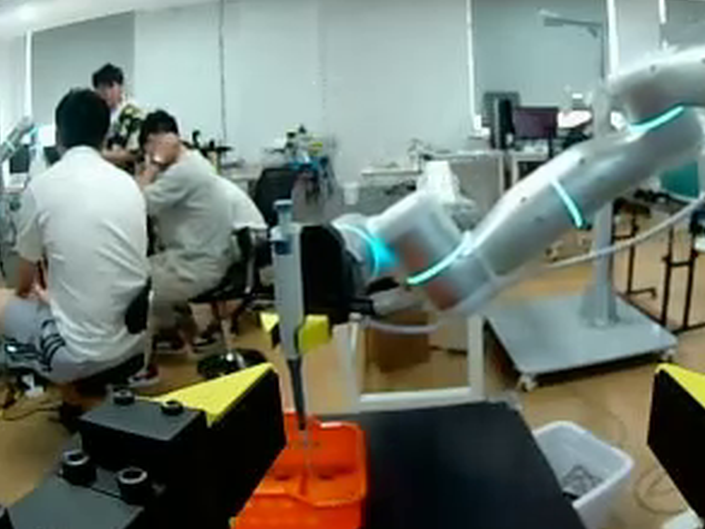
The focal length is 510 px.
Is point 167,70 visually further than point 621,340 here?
Yes

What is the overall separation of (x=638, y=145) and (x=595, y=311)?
76.68 inches

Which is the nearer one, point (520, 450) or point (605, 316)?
point (520, 450)

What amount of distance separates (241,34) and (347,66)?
3.902 ft

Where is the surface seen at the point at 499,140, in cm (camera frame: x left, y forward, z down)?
(-146.7, 488.2, -124.2)

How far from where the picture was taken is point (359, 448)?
1.896 feet

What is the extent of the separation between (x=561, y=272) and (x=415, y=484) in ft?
10.669

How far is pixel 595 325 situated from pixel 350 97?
362.1cm

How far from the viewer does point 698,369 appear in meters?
1.929

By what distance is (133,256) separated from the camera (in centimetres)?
154.4

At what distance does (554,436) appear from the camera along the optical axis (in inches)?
54.83

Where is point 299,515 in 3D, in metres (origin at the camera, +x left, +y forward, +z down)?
(0.067, 0.495, 0.266)

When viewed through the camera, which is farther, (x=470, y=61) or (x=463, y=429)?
(x=470, y=61)

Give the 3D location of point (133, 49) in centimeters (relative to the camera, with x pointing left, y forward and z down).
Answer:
(257.6, 501.9, -225.1)

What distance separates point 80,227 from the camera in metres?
1.401

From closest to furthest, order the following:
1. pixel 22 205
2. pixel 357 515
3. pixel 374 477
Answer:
pixel 357 515
pixel 374 477
pixel 22 205

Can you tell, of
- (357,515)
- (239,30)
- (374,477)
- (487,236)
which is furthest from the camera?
(239,30)

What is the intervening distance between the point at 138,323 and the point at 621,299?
2554 millimetres

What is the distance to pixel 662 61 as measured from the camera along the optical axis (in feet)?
1.691

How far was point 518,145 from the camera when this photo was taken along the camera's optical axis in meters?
4.915

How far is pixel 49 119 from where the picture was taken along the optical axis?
17.138 ft

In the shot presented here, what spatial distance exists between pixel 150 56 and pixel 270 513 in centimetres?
561.1

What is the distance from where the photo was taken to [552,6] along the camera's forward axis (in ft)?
15.712
